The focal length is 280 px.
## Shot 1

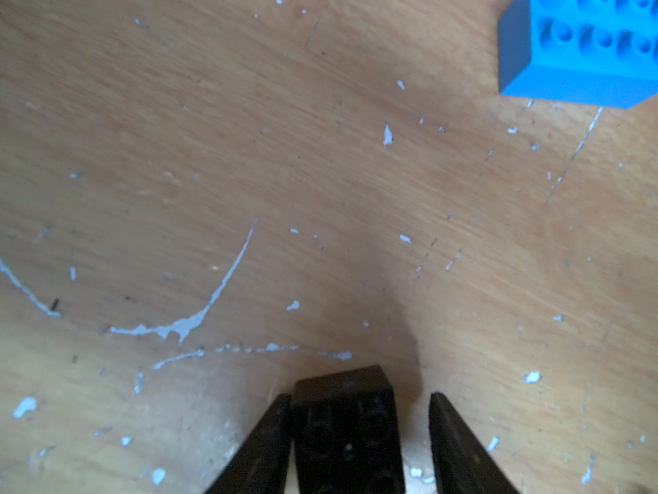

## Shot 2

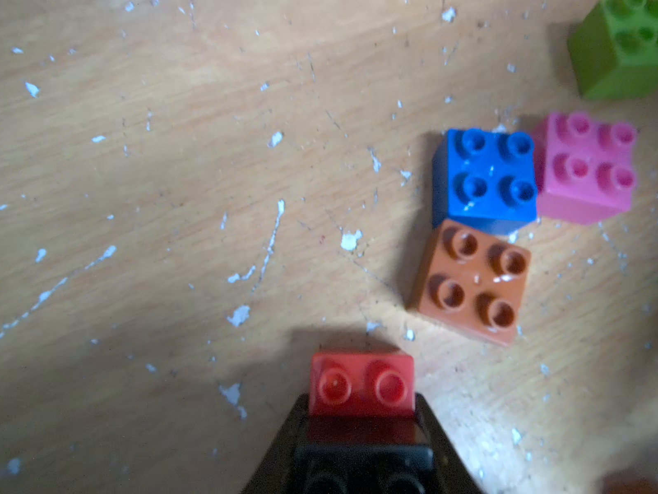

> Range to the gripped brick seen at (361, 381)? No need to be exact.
0.08 m
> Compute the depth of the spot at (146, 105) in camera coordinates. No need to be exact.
0.13 m
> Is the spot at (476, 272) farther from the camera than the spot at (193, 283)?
nope
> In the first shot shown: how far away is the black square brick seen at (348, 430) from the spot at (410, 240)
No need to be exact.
0.06 m
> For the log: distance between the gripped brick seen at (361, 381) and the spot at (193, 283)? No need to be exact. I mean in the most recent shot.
0.07 m
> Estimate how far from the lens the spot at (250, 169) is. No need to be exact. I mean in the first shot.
0.10 m
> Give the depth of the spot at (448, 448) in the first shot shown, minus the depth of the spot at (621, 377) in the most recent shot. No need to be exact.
-0.02 m
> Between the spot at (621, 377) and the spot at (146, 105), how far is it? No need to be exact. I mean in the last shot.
0.22 m
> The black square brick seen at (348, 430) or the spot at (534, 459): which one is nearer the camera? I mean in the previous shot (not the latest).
the black square brick seen at (348, 430)
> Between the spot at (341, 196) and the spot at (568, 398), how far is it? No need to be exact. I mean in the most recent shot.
0.11 m
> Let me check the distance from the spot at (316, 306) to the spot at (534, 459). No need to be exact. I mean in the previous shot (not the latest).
0.10 m
